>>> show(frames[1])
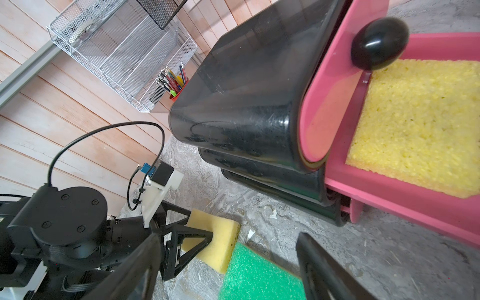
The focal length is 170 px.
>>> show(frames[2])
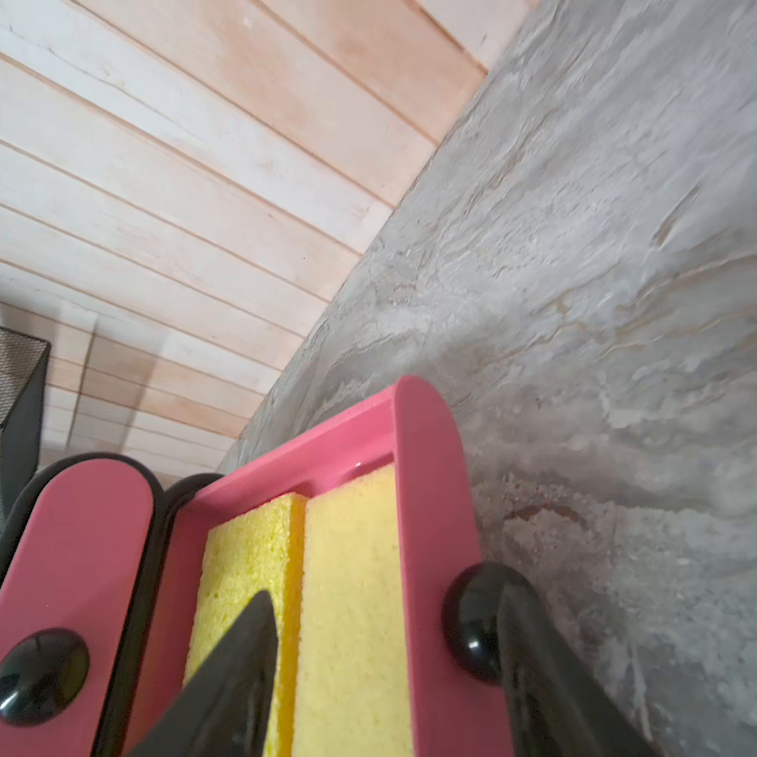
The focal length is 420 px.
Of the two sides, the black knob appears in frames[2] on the left.
